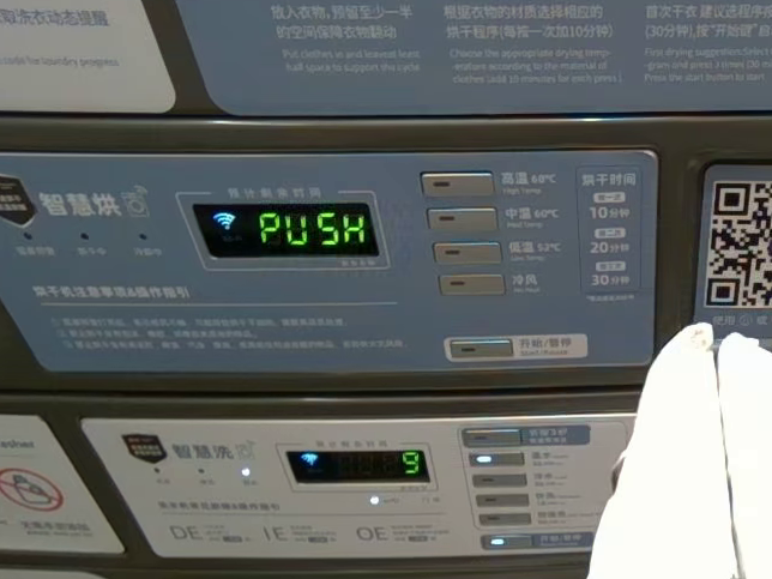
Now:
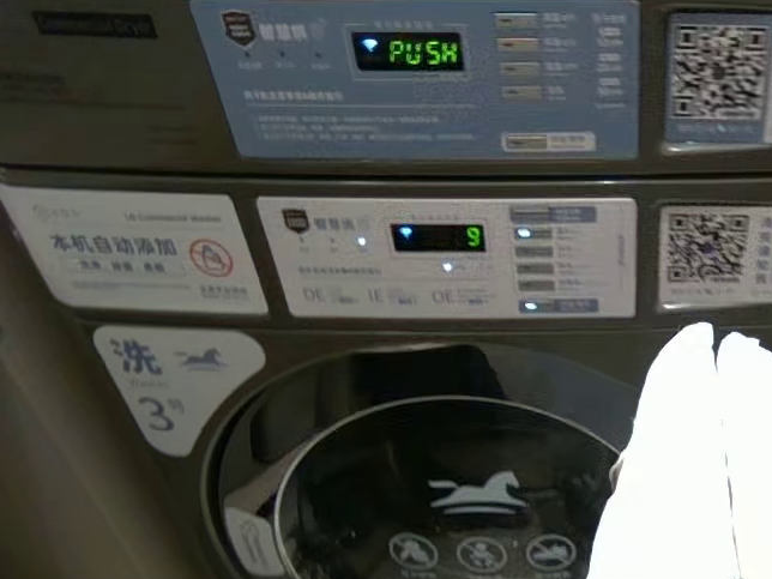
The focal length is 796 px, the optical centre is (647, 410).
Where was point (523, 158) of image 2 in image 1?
[478, 369]
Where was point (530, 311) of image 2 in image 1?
[497, 547]
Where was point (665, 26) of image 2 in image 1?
[698, 186]
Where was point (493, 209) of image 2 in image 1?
[436, 430]
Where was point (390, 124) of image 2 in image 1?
[268, 327]
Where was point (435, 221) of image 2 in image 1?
[352, 447]
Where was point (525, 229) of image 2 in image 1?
[485, 454]
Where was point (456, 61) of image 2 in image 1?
[365, 242]
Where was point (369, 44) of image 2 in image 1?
[224, 220]
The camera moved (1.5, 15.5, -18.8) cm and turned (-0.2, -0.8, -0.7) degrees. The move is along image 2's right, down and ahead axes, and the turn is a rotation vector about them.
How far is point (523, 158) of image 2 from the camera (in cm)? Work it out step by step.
Match in image 1: (478, 369)
Lens distortion: small
With the camera's turn undone = (478, 369) rotated by (0.2, 0.8, 0.7) degrees = (490, 364)
Shift in y = 364 - 158 = 206 px
Pixels from centre = 364 - 410 = -46 px
Depth = (focal length * move down - pixels from centre * move ahead) / shift = (796 * 15.5 - (-46) * (-18.8)) / 206 = (12338 - 864.8) / 206 = 11473.2 / 206 = 55.7 cm
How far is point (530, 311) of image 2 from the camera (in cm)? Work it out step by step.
Match in image 1: (497, 547)
Lens distortion: small
With the camera's turn undone = (497, 547) rotated by (0.2, 0.8, 0.7) degrees = (507, 542)
Shift in y = 542 - 311 = 231 px
Pixels from centre = 542 - 410 = 132 px
Depth = (focal length * move down - pixels from centre * move ahead) / shift = (796 * 15.5 - 132 * (-18.8)) / 231 = (12338 - (-2481.6)) / 231 = 14819.6 / 231 = 64.2 cm
